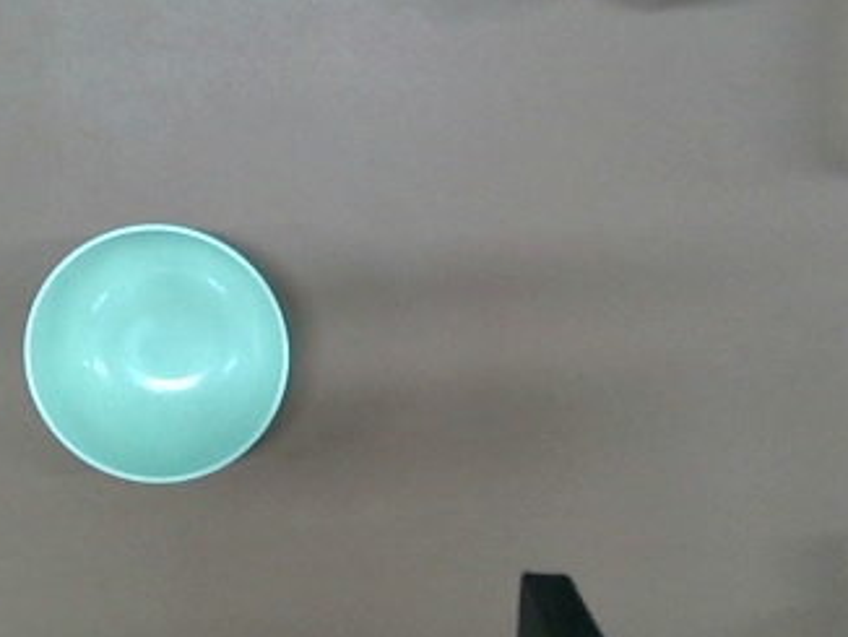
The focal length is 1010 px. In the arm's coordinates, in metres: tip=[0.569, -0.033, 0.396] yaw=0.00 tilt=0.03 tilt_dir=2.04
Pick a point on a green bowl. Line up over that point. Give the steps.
Green bowl: at (154, 334)
Spot straight below the gripper: (282, 272)
Offset right in the picture ≈ -0.071 m
Offset up in the picture ≈ -0.032 m
Picture right, in the arm's axes = (cos(yaw), sin(yaw)) = (cos(0.00), sin(0.00)) = (1.000, 0.000)
Picture up, in the arm's axes = (-sin(yaw), cos(yaw)) = (0.000, 1.000)
Move = offset right × picture right + offset up × picture up = -0.071 × (1.000, 0.000) + (-0.032) × (0.000, 1.000) = (-0.071, -0.032) m
New position = tip + move = (0.569, -0.033) + (-0.071, -0.032) = (0.498, -0.065) m
Distance to move = √((-0.071)² + (-0.032)²) = 0.078 m
Already lined up (within 0.02 m)? 0.078 ≥ 0.02, so no
